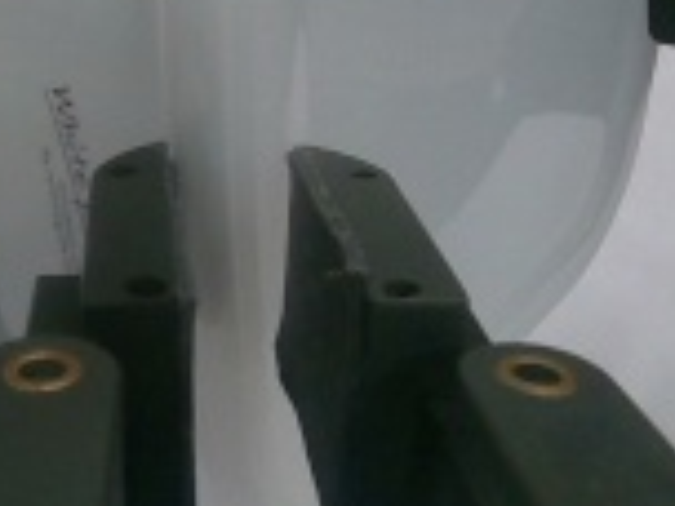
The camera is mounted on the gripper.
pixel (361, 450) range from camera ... 8.5 cm.
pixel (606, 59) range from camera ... 18.9 cm.
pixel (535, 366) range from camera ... 8.1 cm.
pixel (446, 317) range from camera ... 8.3 cm.
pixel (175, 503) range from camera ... 8.2 cm.
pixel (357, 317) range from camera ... 8.5 cm.
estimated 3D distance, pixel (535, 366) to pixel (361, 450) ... 1.6 cm.
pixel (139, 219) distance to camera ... 9.3 cm.
